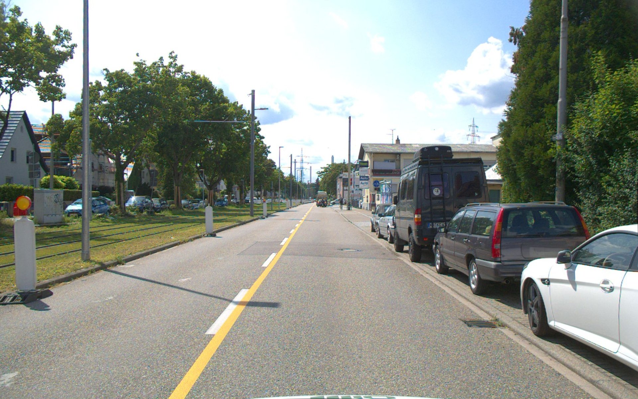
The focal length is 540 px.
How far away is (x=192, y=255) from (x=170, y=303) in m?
6.67

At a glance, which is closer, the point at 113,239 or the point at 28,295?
the point at 28,295

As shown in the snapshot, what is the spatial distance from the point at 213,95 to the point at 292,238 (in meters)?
39.2

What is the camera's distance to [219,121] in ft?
178

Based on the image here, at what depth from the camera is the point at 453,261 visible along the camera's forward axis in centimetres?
1051

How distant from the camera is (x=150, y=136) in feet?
144

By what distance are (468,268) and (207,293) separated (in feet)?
14.8

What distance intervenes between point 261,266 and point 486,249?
522 centimetres

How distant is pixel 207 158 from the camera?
70618 millimetres

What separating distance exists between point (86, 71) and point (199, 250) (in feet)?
17.9

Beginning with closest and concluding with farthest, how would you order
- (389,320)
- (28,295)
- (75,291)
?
1. (389,320)
2. (28,295)
3. (75,291)

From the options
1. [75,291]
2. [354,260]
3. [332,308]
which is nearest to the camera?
[332,308]

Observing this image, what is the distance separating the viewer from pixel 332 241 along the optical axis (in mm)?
19433

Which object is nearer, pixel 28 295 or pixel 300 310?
pixel 300 310

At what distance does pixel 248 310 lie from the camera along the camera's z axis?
703 cm

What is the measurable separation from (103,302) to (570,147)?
1743cm

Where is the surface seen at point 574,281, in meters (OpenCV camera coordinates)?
(2.49, 0.81, 5.35)

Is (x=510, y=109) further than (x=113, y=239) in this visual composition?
Yes

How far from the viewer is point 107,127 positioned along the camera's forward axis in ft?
119

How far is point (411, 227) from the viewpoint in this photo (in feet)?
47.3

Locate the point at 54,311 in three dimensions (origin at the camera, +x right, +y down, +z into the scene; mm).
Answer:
(-3610, 1465, 7183)

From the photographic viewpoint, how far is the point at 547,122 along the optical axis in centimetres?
2099

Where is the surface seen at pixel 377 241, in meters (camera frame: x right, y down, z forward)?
(2.05, 1.65, 20.43)
